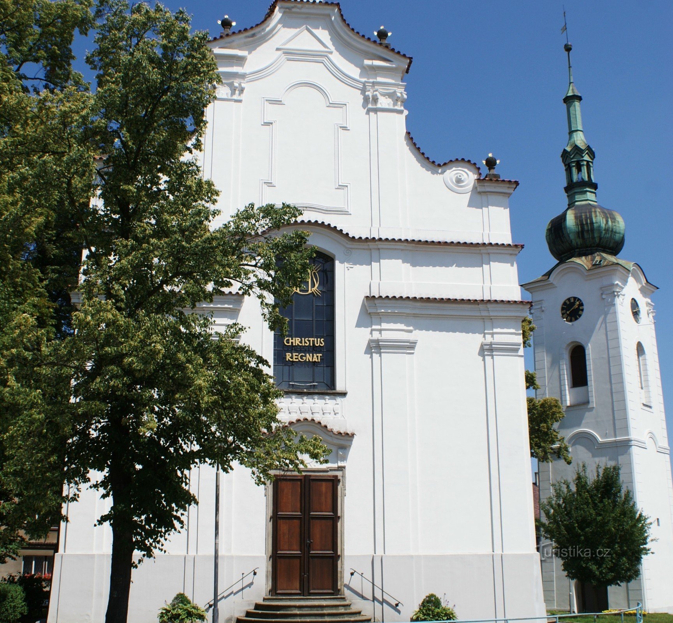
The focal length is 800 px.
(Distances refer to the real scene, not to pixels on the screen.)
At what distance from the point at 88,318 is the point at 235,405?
235 cm

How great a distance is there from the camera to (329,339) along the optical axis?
17.7 meters

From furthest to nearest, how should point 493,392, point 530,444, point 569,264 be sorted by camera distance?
point 569,264 → point 530,444 → point 493,392

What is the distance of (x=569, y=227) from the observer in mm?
35406

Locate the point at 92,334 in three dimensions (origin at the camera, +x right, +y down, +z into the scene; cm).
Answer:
(-314, 29, 1032)

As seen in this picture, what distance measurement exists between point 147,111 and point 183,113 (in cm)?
54

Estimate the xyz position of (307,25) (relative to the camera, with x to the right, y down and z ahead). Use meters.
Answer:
(-0.72, -7.04, 19.67)

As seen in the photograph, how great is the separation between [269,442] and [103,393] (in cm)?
264

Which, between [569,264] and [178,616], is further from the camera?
[569,264]

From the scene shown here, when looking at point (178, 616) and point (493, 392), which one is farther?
point (493, 392)

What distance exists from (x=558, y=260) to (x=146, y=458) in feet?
94.3

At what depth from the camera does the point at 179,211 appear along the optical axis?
1157 cm

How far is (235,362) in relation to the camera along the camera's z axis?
38.7ft

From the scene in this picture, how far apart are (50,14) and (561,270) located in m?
23.1

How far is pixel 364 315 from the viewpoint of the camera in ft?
58.2

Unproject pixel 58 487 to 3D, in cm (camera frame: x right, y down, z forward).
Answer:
(-370, 234, 1064)

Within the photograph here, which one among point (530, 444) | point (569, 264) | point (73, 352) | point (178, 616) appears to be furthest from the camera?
point (569, 264)

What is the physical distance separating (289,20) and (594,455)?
21.1 meters

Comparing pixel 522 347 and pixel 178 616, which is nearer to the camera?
pixel 178 616

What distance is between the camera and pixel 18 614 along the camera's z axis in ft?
56.4

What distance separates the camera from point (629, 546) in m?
25.5

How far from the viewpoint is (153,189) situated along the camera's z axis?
40.7 ft

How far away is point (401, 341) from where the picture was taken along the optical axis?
57.8 ft
